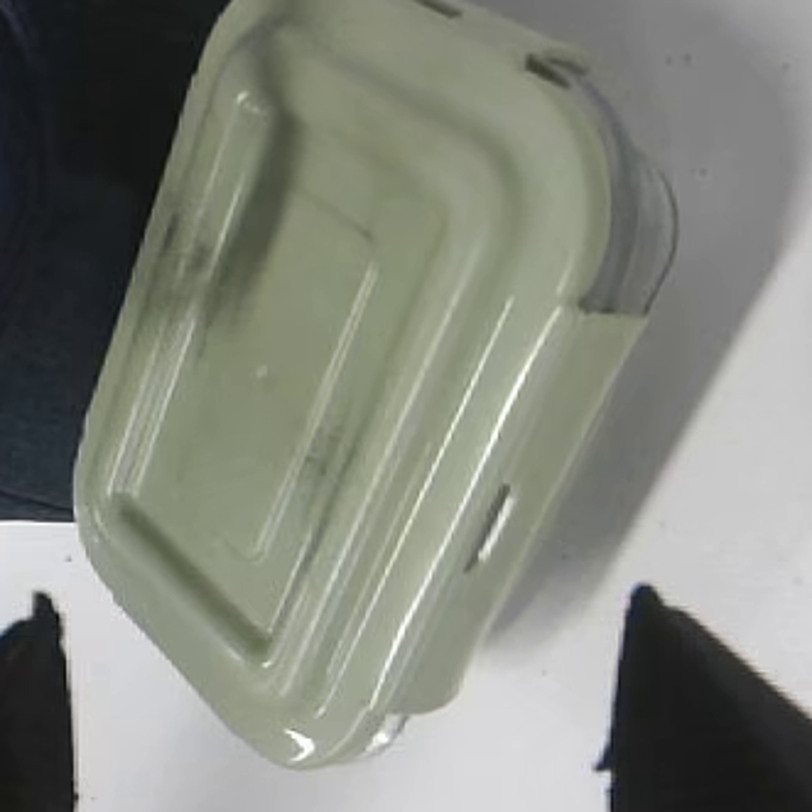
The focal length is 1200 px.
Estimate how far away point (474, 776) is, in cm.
28.1
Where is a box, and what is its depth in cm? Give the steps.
Position in the image: (347, 364)
Edge pixels: (199, 694), (499, 19)
Apparent size = √((499 - 199)² + (694 - 19)²) = 739 px
True size ≈ 14.4 cm
Distance = focal length · true size / apparent size = 1200 · 14.4 / 739 = 23.4 cm
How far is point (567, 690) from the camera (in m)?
0.26
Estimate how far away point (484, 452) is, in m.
0.20
